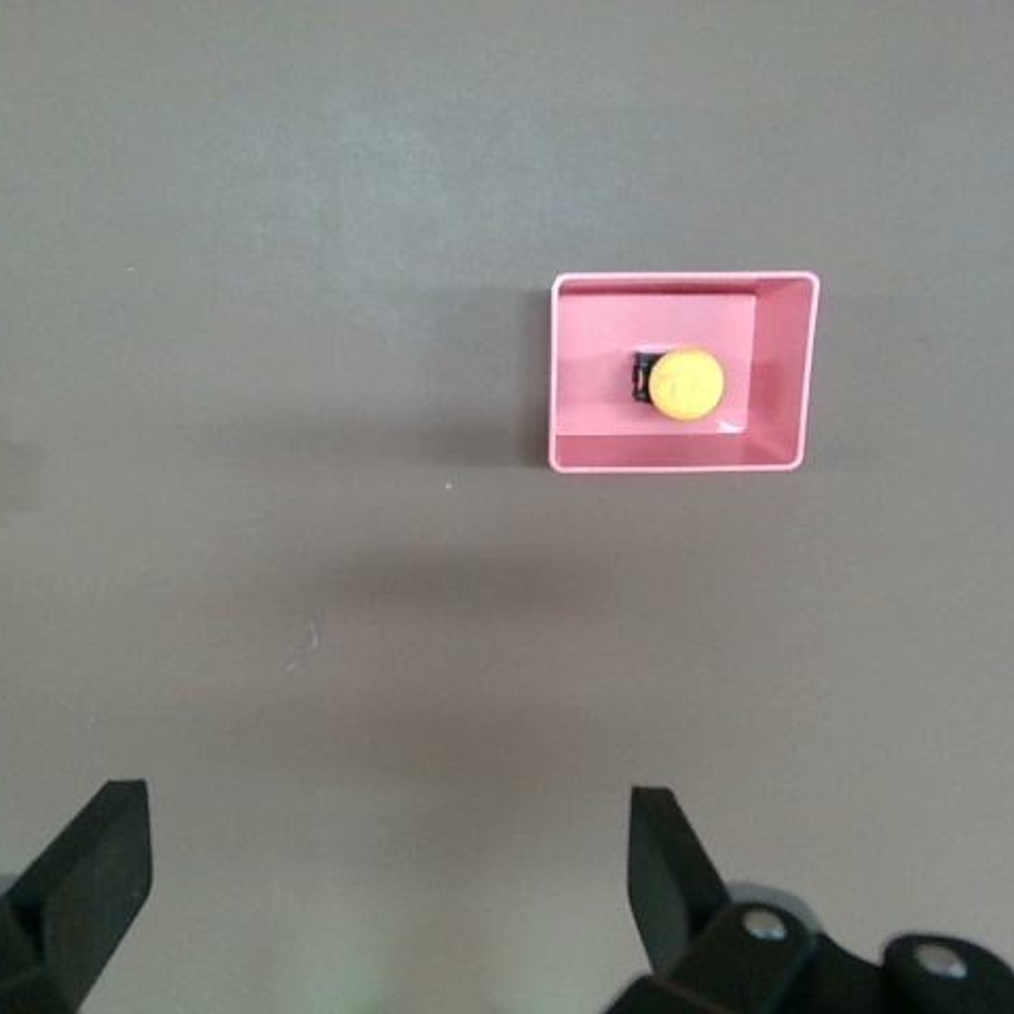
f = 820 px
How much is the width of the yellow button? Answer: Just about 3.9 cm.
Estimate the camera's range to the yellow button. Answer: Roughly 43.6 cm from the viewpoint.
